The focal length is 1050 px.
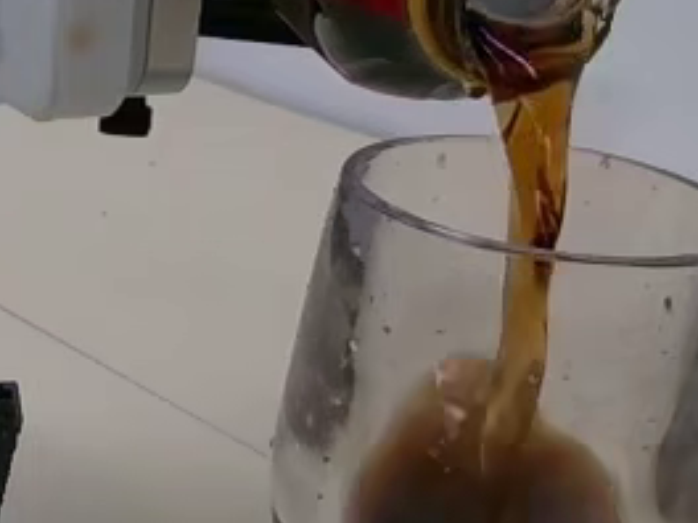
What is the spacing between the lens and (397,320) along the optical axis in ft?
0.488

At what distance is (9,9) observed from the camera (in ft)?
0.509

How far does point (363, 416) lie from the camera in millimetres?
156

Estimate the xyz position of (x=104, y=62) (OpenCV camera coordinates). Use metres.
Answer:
(-0.036, -0.030, 0.154)

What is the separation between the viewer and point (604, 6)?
0.495ft

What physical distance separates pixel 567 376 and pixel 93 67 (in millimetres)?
81

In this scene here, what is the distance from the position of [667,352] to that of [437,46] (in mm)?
55

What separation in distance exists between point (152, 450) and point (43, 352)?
0.093m

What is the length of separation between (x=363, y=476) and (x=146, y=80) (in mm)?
77

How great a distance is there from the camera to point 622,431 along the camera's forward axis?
14.7cm

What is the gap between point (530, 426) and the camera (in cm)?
14.6

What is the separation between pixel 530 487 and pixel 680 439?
2.2 centimetres

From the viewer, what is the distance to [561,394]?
0.473 feet

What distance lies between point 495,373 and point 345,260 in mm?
28

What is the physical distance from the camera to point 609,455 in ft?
0.485

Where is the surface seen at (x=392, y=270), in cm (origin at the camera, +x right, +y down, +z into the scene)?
(0.6, 0.1, 14.7)

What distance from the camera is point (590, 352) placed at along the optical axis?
142 millimetres

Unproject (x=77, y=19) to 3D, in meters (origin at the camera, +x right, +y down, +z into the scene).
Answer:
(-0.039, -0.035, 0.149)
